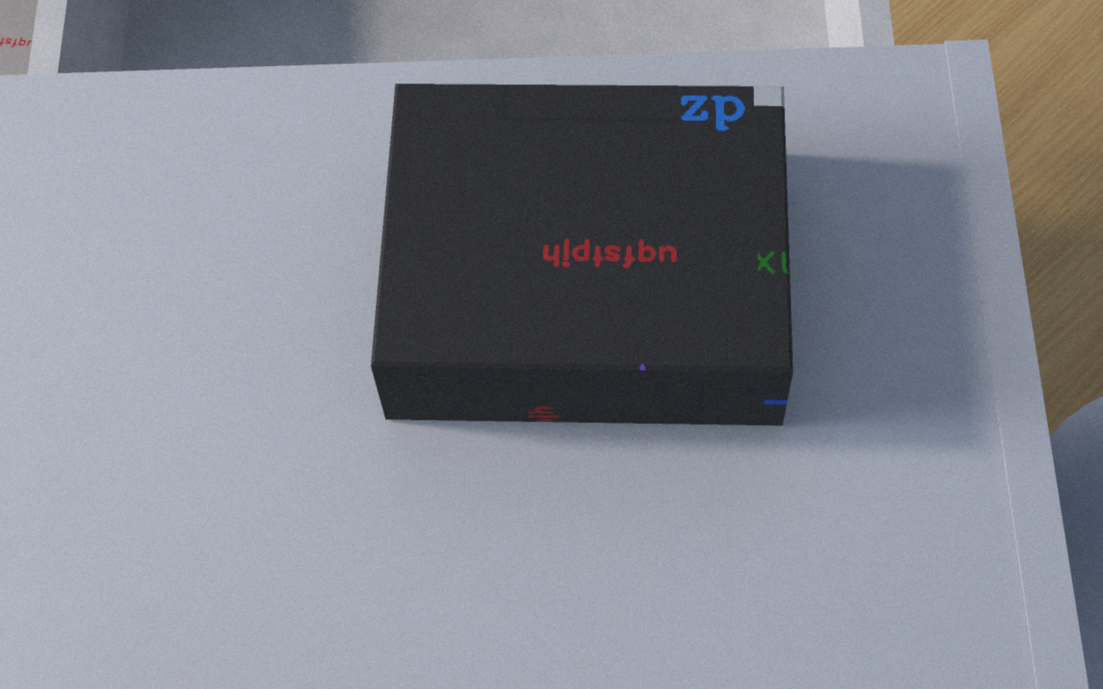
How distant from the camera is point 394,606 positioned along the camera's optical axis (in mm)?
382

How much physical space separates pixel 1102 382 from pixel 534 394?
0.453 metres

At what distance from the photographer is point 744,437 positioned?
15.62 inches

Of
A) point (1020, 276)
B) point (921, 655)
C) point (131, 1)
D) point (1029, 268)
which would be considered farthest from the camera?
point (1029, 268)

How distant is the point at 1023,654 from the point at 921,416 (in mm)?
57

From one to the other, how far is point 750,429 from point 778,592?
38 millimetres

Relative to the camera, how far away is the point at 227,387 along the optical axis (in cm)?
40.7

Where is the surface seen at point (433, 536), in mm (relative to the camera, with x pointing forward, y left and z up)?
(389, 26, -41)

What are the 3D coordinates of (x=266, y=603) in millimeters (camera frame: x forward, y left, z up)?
(383, 60, -55)

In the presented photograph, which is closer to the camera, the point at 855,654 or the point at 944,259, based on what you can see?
the point at 855,654

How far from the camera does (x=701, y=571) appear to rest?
38.3 centimetres

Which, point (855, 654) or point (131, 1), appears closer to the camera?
point (855, 654)

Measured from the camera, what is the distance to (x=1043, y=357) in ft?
2.552

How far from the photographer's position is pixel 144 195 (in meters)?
0.431

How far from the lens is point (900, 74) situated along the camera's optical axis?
0.439 meters

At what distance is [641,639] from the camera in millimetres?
376

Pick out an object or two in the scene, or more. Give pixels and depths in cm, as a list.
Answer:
- box (585, 255): 38.6 cm

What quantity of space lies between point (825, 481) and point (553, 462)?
0.195ft
